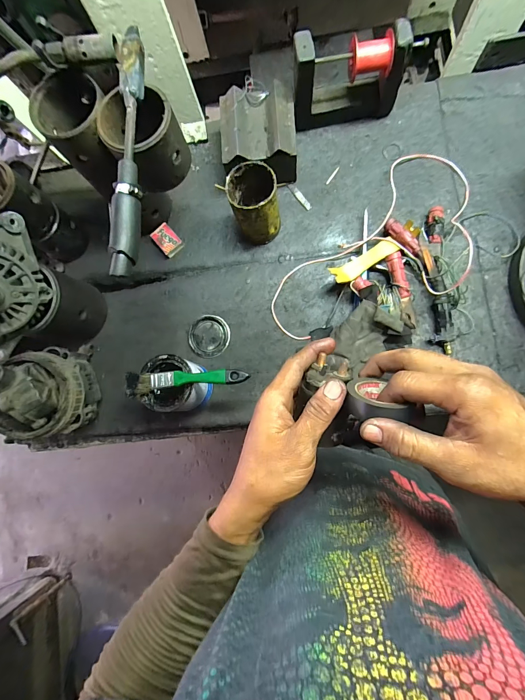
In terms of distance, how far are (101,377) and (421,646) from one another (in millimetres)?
578

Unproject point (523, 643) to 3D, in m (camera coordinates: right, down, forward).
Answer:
(0.157, 0.177, 0.193)

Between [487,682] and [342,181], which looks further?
[342,181]

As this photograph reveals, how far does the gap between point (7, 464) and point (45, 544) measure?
41.3 centimetres

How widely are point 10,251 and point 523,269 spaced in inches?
28.79

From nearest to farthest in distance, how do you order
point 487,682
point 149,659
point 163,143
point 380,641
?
point 487,682 < point 380,641 < point 149,659 < point 163,143

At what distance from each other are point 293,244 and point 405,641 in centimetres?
52.2

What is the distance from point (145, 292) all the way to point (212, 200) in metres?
0.214

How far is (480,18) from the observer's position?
23.44 inches

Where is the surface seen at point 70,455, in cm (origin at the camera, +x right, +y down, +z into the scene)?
(-83.1, 45.5, 138.6)

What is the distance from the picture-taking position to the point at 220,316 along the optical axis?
0.572m

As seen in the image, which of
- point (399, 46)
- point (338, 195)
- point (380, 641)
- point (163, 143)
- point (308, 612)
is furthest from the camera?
point (338, 195)

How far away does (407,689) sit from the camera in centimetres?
16.4

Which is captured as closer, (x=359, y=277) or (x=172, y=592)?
(x=172, y=592)

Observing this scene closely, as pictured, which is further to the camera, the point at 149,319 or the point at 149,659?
the point at 149,319

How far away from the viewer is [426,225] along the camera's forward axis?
0.537m

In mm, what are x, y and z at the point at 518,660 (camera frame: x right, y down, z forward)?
(140, 170, 175)

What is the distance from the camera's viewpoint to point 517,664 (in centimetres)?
17.3

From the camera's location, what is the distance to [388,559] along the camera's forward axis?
252mm

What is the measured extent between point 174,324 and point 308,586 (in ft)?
1.513

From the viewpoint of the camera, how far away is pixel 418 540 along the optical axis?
0.287m

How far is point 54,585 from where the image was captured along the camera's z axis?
136.8 centimetres

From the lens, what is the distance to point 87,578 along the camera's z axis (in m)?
1.424
